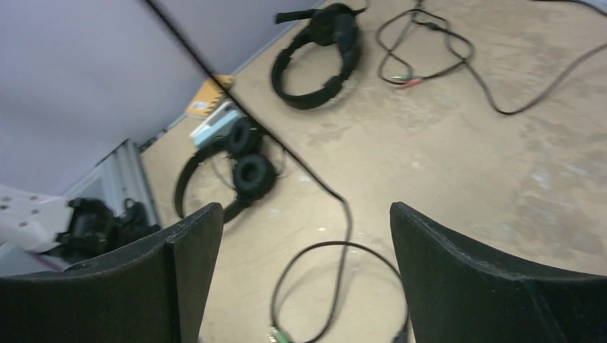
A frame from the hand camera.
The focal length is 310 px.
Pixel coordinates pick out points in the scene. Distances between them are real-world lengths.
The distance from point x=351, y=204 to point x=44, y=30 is 57.8 cm.
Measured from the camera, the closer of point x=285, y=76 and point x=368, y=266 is point x=368, y=266.
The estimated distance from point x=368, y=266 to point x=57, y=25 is 62.7 cm.
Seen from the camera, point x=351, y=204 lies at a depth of 42.5 cm.
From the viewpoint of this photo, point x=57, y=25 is 51.4 cm away.
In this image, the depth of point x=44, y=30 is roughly 51.0 cm.
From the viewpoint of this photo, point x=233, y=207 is 46.4 cm away.
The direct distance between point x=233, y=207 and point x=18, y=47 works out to 45.1 cm.
